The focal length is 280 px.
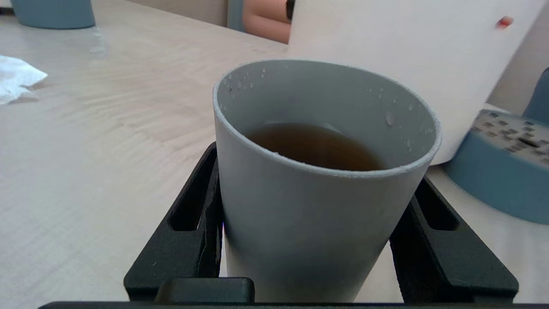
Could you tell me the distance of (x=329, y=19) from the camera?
0.233 m

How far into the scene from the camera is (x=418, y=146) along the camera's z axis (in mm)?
93

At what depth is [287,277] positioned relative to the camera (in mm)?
90

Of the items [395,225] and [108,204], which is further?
[108,204]

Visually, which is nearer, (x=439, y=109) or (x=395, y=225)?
(x=395, y=225)

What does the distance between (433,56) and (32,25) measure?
687 millimetres

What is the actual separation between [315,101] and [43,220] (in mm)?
193

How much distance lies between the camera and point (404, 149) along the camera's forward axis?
0.337 ft

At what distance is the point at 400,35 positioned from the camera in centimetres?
21.3

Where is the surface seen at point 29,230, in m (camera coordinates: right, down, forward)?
(-0.155, 0.046, 0.177)

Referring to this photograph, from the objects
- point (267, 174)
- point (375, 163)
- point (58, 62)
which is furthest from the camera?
point (58, 62)

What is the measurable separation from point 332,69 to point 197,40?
570mm

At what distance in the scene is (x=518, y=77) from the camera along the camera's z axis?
1.066 metres

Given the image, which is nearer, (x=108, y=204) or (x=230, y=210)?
(x=230, y=210)

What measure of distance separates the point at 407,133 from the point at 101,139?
0.904ft

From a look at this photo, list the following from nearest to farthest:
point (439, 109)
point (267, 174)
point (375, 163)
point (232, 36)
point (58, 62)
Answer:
point (267, 174)
point (375, 163)
point (439, 109)
point (58, 62)
point (232, 36)

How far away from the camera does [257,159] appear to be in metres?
0.071

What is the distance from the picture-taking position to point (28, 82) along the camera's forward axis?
1.053ft

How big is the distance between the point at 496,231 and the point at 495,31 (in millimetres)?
158

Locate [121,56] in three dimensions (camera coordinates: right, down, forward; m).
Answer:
(-0.260, -0.171, 0.476)

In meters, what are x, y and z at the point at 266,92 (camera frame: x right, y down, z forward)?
(-0.003, -0.028, 0.119)

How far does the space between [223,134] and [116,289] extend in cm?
13.3

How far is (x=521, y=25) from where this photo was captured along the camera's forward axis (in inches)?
8.21
